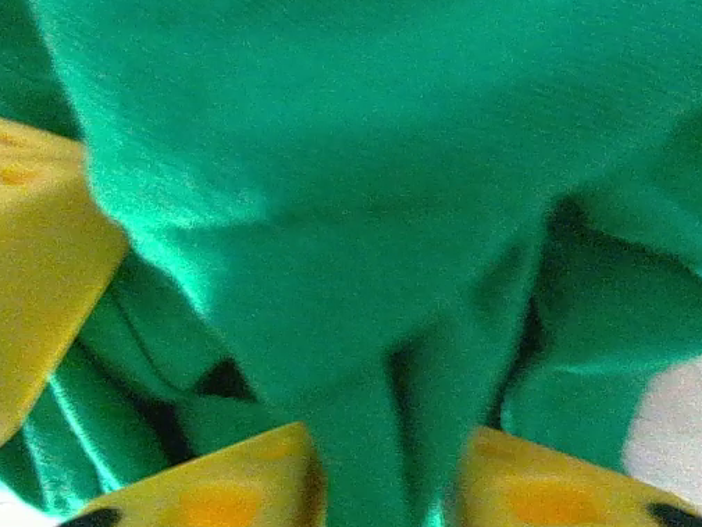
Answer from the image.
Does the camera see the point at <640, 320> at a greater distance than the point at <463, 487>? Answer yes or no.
Yes
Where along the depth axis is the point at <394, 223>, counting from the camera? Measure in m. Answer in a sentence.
Along the camera's viewing axis, the point at <394, 223> is 0.064 m out.
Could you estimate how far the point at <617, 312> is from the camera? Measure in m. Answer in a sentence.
In camera coordinates, the point at <617, 312> has a depth of 0.098 m.
